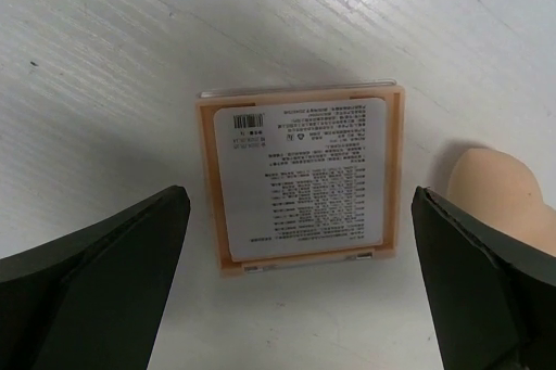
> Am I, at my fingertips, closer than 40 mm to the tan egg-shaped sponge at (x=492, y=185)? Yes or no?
no
